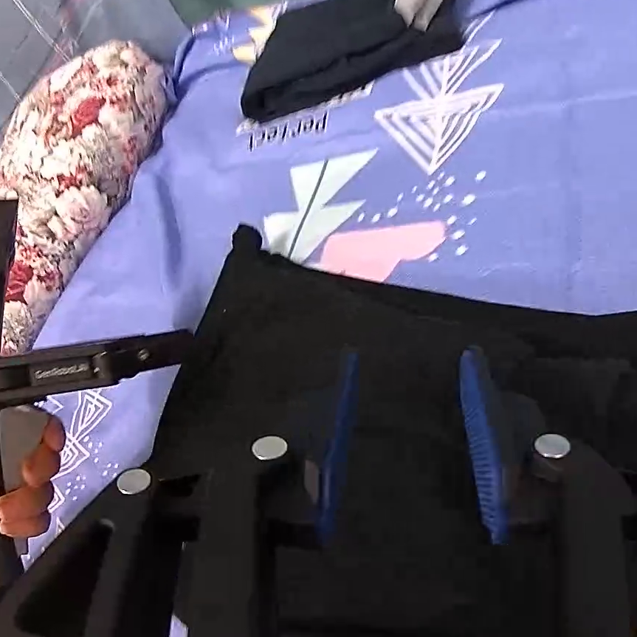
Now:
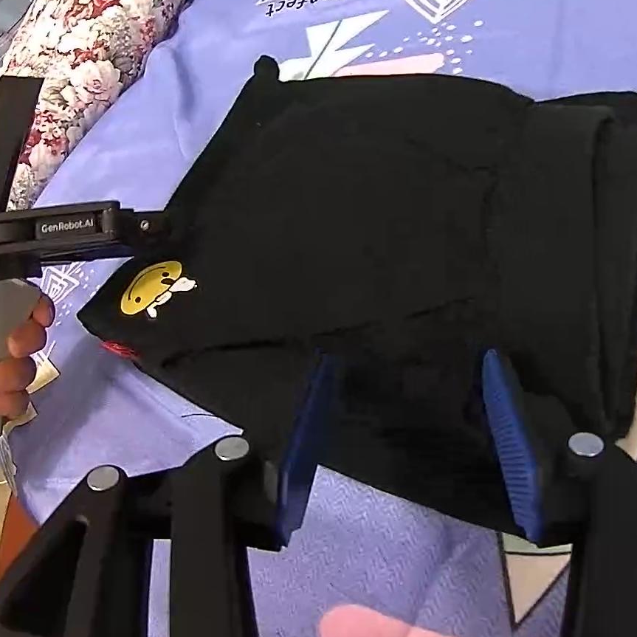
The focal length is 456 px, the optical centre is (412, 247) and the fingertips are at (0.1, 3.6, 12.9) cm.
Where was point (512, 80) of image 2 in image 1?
[524, 262]
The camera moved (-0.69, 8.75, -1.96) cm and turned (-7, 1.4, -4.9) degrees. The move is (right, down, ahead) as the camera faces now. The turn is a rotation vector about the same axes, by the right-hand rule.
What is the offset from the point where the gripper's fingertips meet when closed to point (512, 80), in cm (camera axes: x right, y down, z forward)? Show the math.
Same point in image 1: (524, 262)
Lens distortion: too large to triangulate
Estimated depth ≈ 25.9 cm
Right of the camera ≈ 6.1 cm
Down from the camera ≈ -10.1 cm
Offset = (right, down, depth) − fingertips = (6.1, -10.1, 25.9) − (0.1, 3.6, 12.9) = (6.0, -13.7, 13.0) cm
Between the fingers? no
